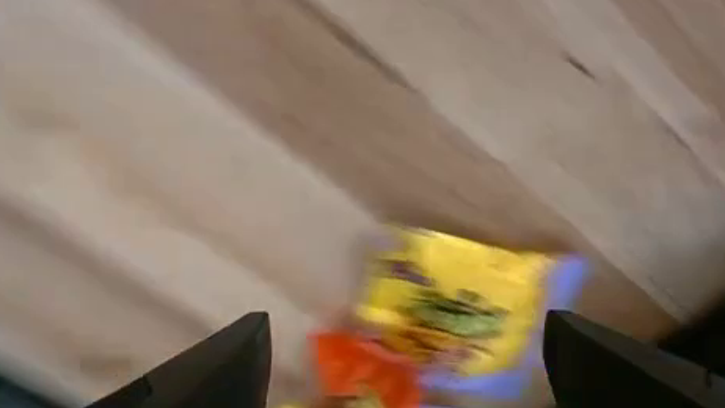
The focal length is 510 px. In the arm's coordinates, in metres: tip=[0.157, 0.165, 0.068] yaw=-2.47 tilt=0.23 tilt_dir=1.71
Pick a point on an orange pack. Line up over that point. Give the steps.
Orange pack: pixel (367, 377)
Where the gripper would land: (425, 178)
Error right in the image ≈ -0.017 m
Error up in the image ≈ -0.082 m
Image right, in the arm's axes = (cos(yaw), sin(yaw)) = (cos(-2.47), sin(-2.47)) = (-0.783, -0.622)
Image up, in the arm's axes = (-sin(yaw), cos(yaw)) = (0.622, -0.783)
Move = error right · image right + error up · image up = -0.017 · (-0.783, -0.622) + (-0.082) · (0.622, -0.783) = (-0.038, 0.075) m
New position = tip + move = (0.157, 0.165) + (-0.038, 0.075) = (0.119, 0.240) m
Length of the move = √((-0.038)² + 0.075²) = 0.084 m
Lined up before the move (within 0.02 m)? 0.084 ≥ 0.02, so no
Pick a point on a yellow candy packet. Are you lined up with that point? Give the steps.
Yellow candy packet: pixel (452, 305)
Where the gripper would land: (425, 178)
Error right in the image ≈ 0.013 m
Error up in the image ≈ -0.046 m
Image right, in the arm's axes = (cos(yaw), sin(yaw)) = (cos(-2.47), sin(-2.47)) = (-0.783, -0.622)
Image up, in the arm's axes = (-sin(yaw), cos(yaw)) = (0.622, -0.783)
Move = error right · image right + error up · image up = 0.013 · (-0.783, -0.622) + (-0.046) · (0.622, -0.783) = (-0.039, 0.028) m
New position = tip + move = (0.157, 0.165) + (-0.039, 0.028) = (0.118, 0.193) m
Length of the move = √((-0.039)² + 0.028²) = 0.048 m
Lined up (within 0.02 m)? 0.048 ≥ 0.02, so no
